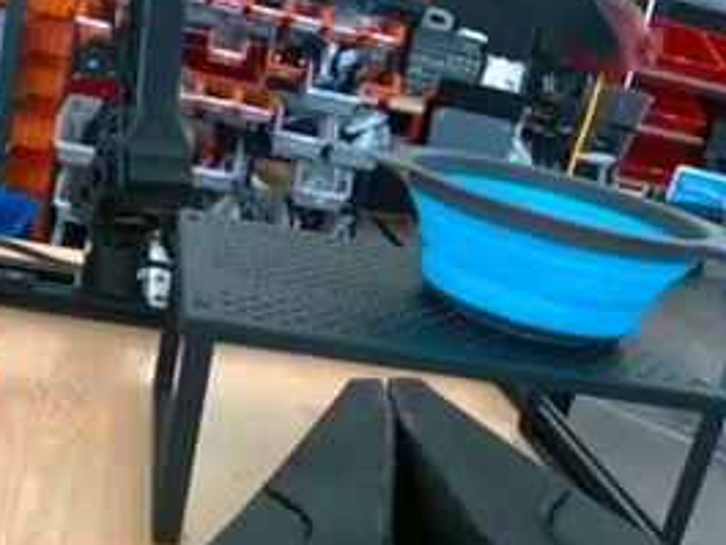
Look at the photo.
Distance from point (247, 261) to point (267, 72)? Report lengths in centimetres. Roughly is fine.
Just about 180 cm.
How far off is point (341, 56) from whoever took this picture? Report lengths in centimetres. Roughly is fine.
228 cm.
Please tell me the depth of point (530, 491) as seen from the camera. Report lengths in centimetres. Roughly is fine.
8 cm from the camera.
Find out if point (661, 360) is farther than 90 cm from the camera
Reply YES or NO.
NO
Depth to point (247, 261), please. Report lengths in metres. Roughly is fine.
The camera is 0.55 m from point (247, 261).
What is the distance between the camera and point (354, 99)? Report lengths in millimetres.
The camera is 2274 mm from point (354, 99).
